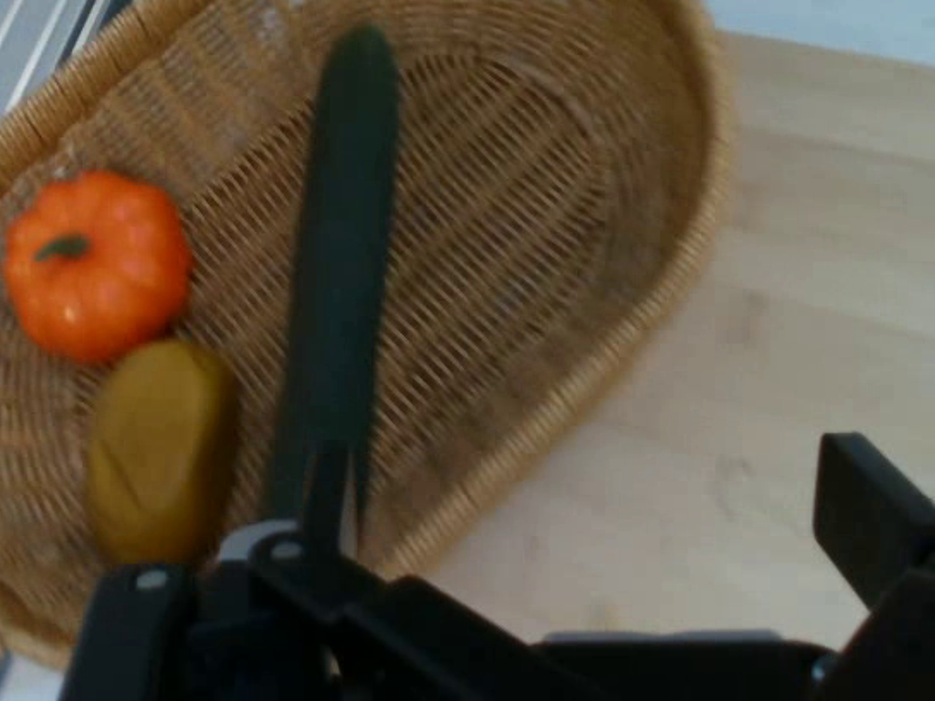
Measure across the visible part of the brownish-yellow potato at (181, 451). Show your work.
Physical size ≈ 5.7 cm
Edges: (84, 448), (234, 454)
Apparent size = √((234 − 84)² + (454 − 448)²) = 150 px
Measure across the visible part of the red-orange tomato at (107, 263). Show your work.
Physical size ≈ 7.7 cm
Edges: (9, 297), (186, 237)
Apparent size = √((186 − 9)² + (297 − 237)²) = 187 px
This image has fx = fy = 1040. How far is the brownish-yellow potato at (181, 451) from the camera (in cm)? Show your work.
Depth = focal length × physical size / apparent size = 1040 × 5.7 / 150 = 39.5 cm
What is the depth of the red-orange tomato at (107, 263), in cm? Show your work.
Depth = focal length × physical size / apparent size = 1040 × 7.7 / 187 = 42.8 cm
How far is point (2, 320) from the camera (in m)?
0.47
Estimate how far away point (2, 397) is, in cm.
46.4
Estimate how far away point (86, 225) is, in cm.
43.8
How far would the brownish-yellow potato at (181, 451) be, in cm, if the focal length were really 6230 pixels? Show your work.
Depth = focal length × physical size / apparent size = 6230 × 5.7 / 150 = 236.7 cm
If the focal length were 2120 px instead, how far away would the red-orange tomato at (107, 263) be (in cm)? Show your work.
Depth = focal length × physical size / apparent size = 2120 × 7.7 / 187 = 87.3 cm
